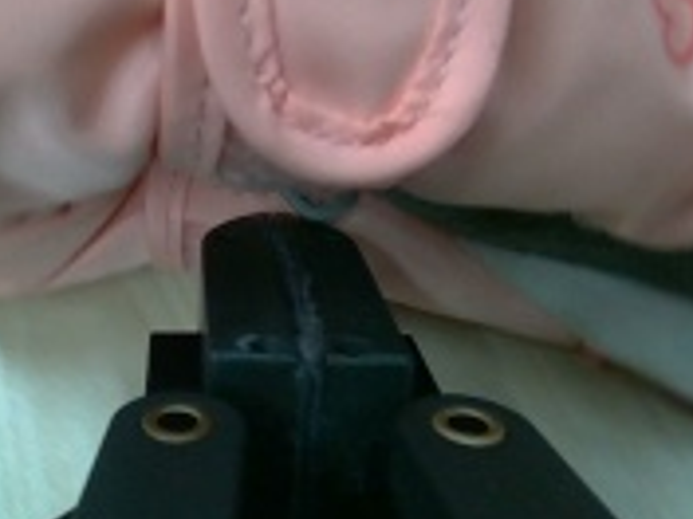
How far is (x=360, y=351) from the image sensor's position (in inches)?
3.05

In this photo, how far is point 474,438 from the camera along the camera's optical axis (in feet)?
0.24

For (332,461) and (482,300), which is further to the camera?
(482,300)

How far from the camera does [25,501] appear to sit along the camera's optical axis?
12.2 cm

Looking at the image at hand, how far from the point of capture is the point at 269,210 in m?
0.12

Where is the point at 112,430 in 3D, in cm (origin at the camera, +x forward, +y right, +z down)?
(6.8, -1.9, 1.4)

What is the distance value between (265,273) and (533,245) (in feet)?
0.20

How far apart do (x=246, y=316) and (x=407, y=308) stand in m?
0.06

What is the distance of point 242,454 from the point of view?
2.63 inches

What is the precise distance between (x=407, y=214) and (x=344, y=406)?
0.165ft

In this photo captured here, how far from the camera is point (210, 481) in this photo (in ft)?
0.21

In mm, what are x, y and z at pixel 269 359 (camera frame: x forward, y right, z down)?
(75, -7, 9)

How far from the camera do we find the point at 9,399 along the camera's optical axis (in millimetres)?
127

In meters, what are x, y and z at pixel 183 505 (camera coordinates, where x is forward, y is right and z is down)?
(0.061, -0.012, 0.018)

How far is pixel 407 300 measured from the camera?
0.13 metres

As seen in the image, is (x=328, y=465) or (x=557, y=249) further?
(x=557, y=249)

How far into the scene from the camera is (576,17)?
0.305 ft

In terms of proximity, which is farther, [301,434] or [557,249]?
[557,249]

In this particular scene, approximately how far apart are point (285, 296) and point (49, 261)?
0.06m

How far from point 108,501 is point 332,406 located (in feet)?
0.07

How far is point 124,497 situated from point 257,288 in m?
0.03
